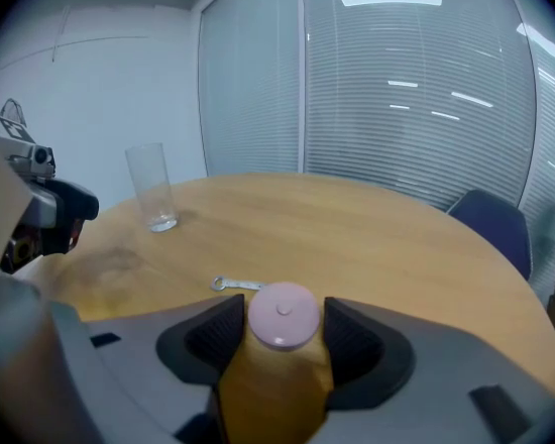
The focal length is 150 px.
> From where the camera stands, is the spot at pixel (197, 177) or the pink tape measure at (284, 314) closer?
The pink tape measure at (284, 314).
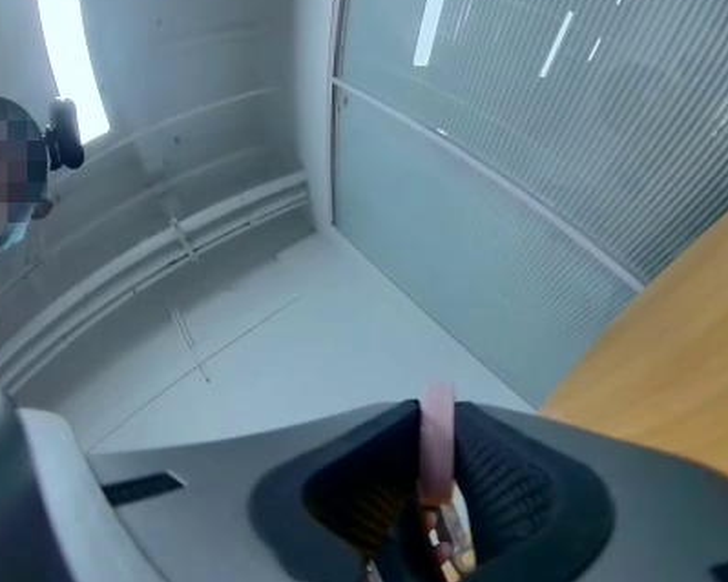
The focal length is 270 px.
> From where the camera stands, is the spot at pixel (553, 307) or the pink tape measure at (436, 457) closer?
The pink tape measure at (436, 457).
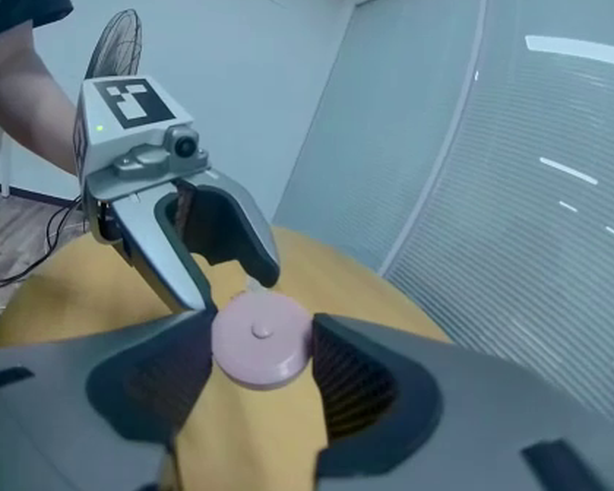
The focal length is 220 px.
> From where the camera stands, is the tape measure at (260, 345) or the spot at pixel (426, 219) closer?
The tape measure at (260, 345).
